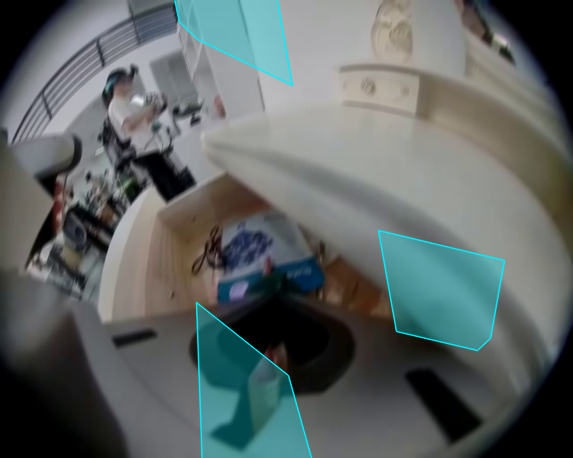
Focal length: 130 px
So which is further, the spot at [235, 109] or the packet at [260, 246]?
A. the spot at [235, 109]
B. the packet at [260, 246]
A.
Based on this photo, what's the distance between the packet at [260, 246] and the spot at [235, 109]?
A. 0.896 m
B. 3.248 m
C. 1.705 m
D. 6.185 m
A.
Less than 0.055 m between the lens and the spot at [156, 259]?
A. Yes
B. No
B.
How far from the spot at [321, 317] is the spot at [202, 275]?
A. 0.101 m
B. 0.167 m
B.
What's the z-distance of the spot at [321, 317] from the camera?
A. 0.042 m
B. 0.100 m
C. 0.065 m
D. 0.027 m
C.
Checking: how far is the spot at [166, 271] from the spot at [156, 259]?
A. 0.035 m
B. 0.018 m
B.
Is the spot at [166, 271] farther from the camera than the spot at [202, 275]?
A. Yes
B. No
B.
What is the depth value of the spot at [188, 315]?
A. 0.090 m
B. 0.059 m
B.
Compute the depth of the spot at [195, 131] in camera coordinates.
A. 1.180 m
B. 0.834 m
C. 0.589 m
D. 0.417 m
C.
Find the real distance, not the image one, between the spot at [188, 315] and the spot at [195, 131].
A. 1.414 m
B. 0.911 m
B.
